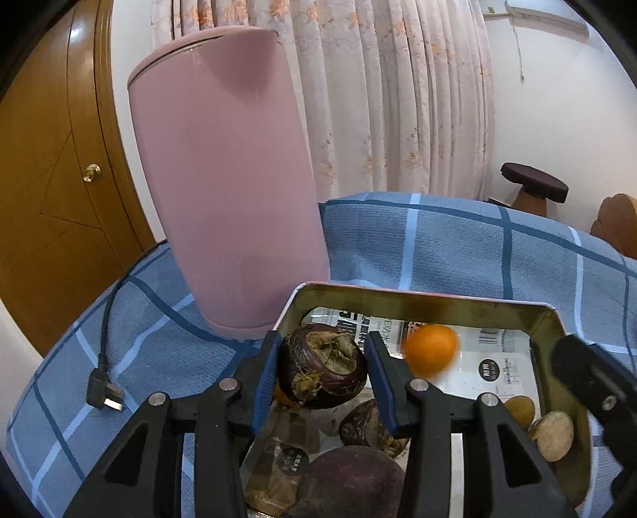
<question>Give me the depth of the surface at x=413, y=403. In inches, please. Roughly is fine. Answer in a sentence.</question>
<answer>The distance between the lens and the surface at x=413, y=403 is 3 inches.</answer>
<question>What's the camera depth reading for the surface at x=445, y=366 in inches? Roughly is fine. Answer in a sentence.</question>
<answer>The distance between the lens and the surface at x=445, y=366 is 5 inches.</answer>
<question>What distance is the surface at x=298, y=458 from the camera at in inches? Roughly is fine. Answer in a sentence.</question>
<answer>The surface at x=298, y=458 is at a depth of 5 inches.</answer>
